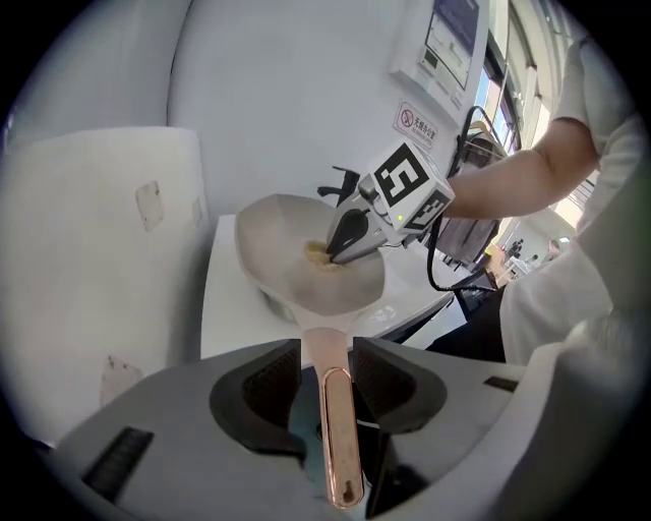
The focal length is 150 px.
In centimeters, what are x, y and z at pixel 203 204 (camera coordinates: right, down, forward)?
(-33.2, -15.4, 33.4)

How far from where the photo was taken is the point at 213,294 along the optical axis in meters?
0.208

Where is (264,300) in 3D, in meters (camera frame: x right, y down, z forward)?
(-0.098, 0.063, 0.228)

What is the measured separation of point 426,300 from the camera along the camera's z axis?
0.326m

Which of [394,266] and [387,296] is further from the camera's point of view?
[394,266]

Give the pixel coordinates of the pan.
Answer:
(291, 250)

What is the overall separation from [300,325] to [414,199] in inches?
7.25

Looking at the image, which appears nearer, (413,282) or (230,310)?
(230,310)

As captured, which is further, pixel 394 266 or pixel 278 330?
pixel 394 266

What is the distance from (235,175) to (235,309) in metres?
0.366

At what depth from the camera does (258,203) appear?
1.010 feet

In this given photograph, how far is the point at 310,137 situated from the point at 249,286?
16.84 inches

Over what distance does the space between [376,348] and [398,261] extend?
17.35 inches

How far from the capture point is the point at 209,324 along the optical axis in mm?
173

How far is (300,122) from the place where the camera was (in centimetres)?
33.2

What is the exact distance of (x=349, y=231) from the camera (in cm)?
25.5

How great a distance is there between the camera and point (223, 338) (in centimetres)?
16.6

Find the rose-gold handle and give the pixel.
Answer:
(342, 448)

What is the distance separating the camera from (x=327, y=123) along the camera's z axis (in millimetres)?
357
